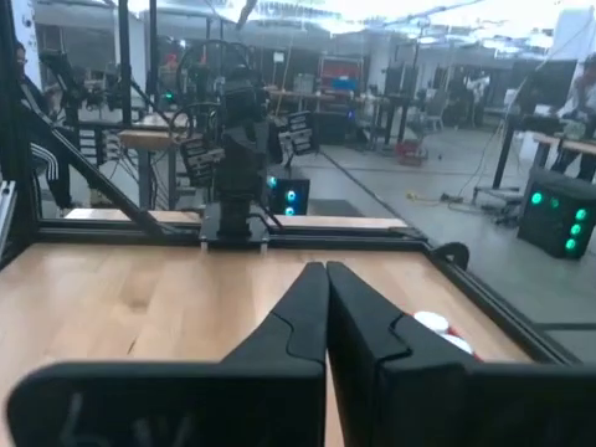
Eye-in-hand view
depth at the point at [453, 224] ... 153.8 in
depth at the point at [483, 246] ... 133.3 in
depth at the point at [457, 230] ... 147.9 in
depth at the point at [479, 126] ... 197.1 in
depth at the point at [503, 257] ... 125.3 in
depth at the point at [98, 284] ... 22.6 in
